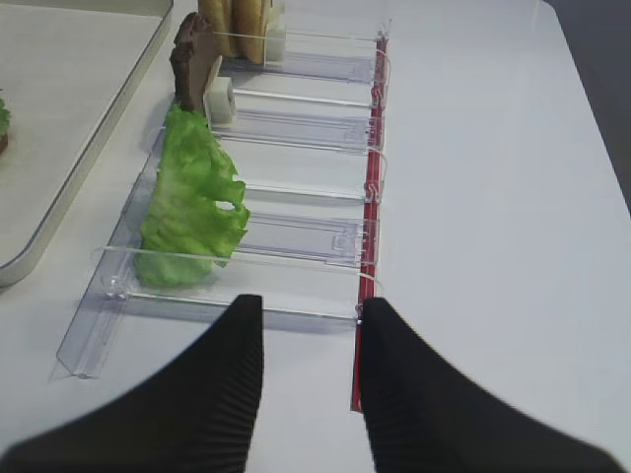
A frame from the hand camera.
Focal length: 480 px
(1) Along the line the hand is pointing, how far ahead of the fingertips does the lettuce at x=188, y=202 lie?
a. 100mm
b. 177mm
Solution: b
(2) Lateral shift needed to align the end effector with the lettuce at x=188, y=202?
a. left 78mm
b. right 78mm
Solution: a
